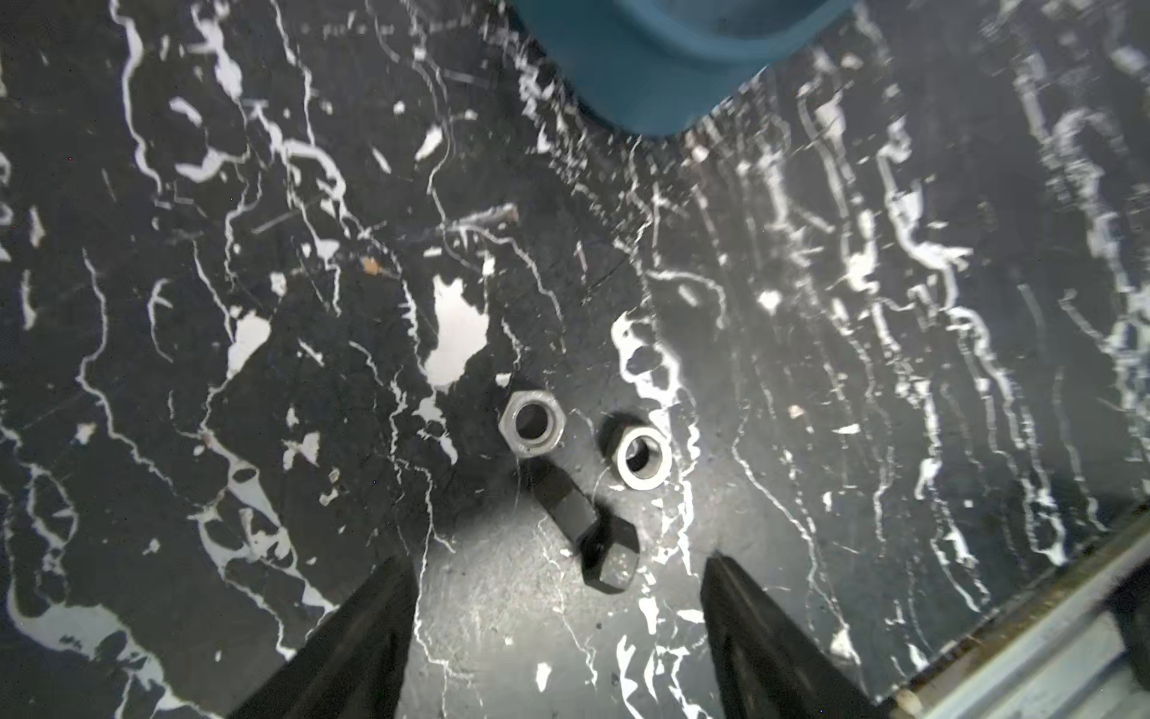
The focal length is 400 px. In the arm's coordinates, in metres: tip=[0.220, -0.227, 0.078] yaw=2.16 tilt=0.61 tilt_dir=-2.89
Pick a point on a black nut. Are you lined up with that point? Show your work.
Black nut: at (613, 547)
Spot straight below the gripper: (525, 503)
Gap right in the picture ≈ 0.028 m
Gap up in the picture ≈ -0.010 m
Picture right, in the arm's axes = (cos(yaw), sin(yaw)) = (cos(2.16), sin(2.16)) = (-0.556, 0.831)
Picture up, in the arm's axes = (-sin(yaw), cos(yaw)) = (-0.831, -0.556)
Move = gap right × picture right + gap up × picture up = 0.028 × (-0.556, 0.831) + (-0.010) × (-0.831, -0.556) = (-0.007, 0.029) m
Goal = tip + move = (0.220, -0.227) + (-0.007, 0.029) = (0.213, -0.198) m
Distance to move = √((-0.007)² + 0.029²) = 0.030 m
Lined up (within 0.02 m)? 0.030 ≥ 0.02, so no
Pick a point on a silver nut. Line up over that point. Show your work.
Silver nut: at (533, 420)
Spot straight below the gripper: (525, 503)
Gap right in the picture ≈ 0.003 m
Gap up in the picture ≈ 0.032 m
Picture right, in the arm's axes = (cos(yaw), sin(yaw)) = (cos(2.16), sin(2.16)) = (-0.556, 0.831)
Picture up, in the arm's axes = (-sin(yaw), cos(yaw)) = (-0.831, -0.556)
Move = gap right × picture right + gap up × picture up = 0.003 × (-0.556, 0.831) + 0.032 × (-0.831, -0.556) = (-0.028, -0.015) m
Goal = tip + move = (0.220, -0.227) + (-0.028, -0.015) = (0.192, -0.242) m
Distance to move = √((-0.028)² + (-0.015)²) = 0.032 m
Lined up before moving (within 0.02 m)? 0.032 ≥ 0.02, so no
